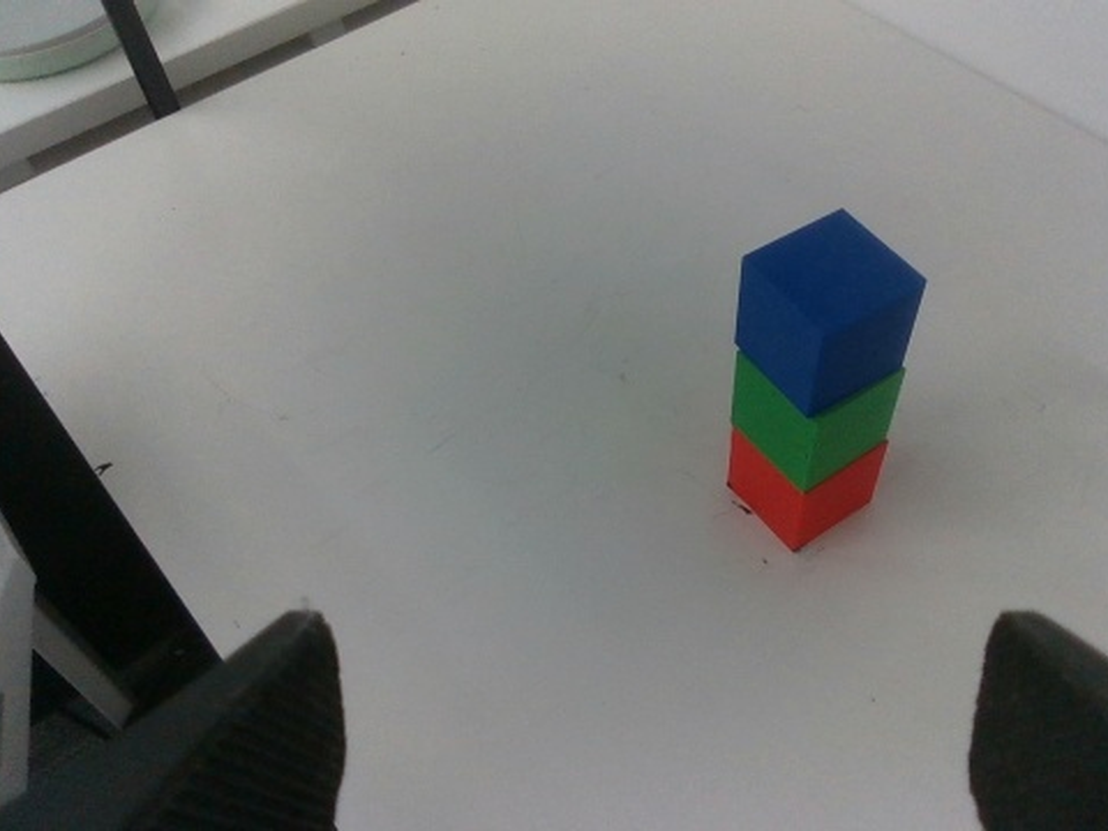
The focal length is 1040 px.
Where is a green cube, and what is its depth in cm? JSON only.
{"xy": [811, 446], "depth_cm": 42.4}
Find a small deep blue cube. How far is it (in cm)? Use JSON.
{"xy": [829, 287], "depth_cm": 38.4}
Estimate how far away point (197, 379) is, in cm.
56.8
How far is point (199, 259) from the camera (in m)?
0.623
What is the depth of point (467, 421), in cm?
54.4
